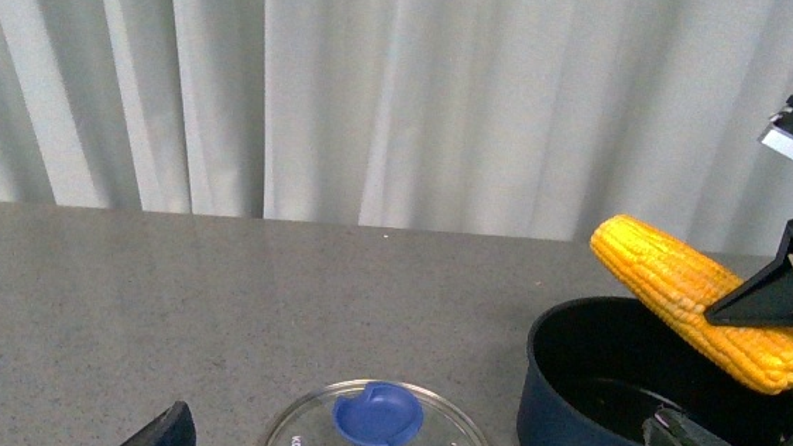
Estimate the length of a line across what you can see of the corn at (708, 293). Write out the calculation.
Physical span: about 5.2 cm
Edges: (679, 337), (726, 268)
Span in the image = sqrt((726 - 679)^2 + (337 - 268)^2) = 83 px
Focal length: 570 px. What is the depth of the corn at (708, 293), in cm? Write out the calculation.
Depth = focal length * physical span / span in the image = 570 * 5.2 / 83 = 35.7 cm
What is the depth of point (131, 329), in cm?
54.7
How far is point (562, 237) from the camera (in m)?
0.732
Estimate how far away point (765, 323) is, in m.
0.316
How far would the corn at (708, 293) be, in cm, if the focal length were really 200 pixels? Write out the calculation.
Depth = focal length * physical span / span in the image = 200 * 5.2 / 83 = 12.5 cm
